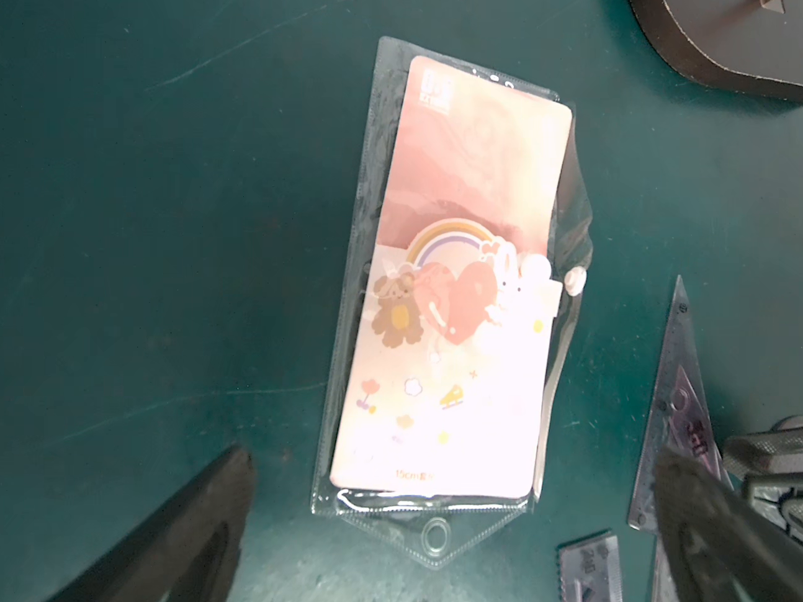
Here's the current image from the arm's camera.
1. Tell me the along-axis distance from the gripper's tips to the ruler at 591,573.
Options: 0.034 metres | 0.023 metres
0.034 metres
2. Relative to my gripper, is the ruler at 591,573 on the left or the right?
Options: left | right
right
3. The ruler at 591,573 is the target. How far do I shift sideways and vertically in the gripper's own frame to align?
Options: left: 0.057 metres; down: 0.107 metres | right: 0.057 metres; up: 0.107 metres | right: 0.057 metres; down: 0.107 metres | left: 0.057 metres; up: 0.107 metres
right: 0.057 metres; down: 0.107 metres
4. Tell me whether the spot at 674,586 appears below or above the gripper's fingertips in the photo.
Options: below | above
below
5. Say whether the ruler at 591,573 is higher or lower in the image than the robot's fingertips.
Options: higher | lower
lower
